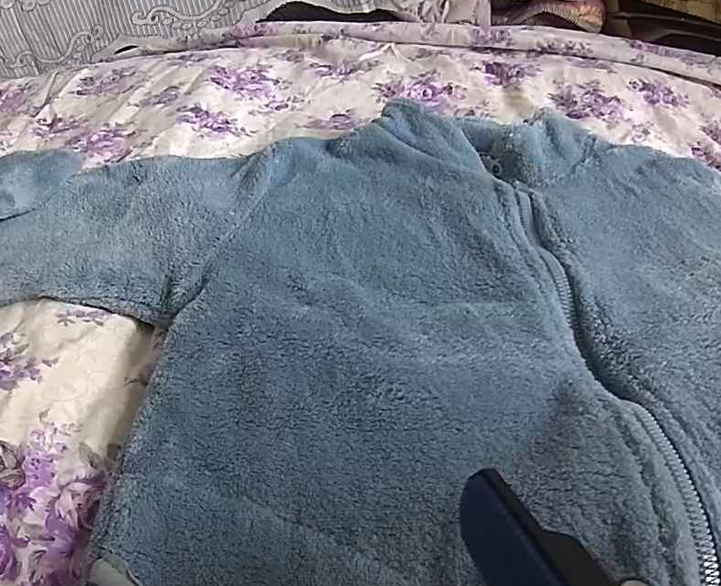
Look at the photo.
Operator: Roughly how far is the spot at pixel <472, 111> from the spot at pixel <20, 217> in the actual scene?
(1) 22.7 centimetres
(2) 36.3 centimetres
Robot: 2
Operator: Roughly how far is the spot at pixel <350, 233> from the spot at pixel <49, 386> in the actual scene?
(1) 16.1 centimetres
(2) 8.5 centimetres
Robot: 1
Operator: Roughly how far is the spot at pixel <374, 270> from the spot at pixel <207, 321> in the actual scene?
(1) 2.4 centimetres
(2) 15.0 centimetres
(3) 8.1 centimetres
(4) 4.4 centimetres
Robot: 3
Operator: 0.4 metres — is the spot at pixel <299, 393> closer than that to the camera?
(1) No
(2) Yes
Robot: 2
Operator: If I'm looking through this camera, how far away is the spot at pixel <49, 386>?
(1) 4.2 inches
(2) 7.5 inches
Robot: 2
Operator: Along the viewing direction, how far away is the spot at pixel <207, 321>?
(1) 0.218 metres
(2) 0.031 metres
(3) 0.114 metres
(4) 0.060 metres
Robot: 1
